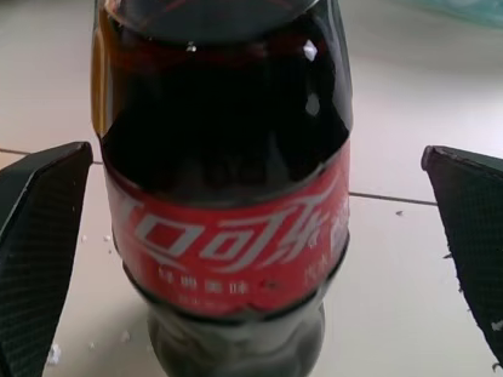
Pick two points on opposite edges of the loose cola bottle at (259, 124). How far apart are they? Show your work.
Actual size ≈ 4.5 cm
Edge pixels: (93, 124), (352, 124)
Size in the image = 352 - 93 = 259 px
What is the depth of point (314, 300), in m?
0.10
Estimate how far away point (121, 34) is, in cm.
7.3
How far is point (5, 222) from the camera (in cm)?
6.6
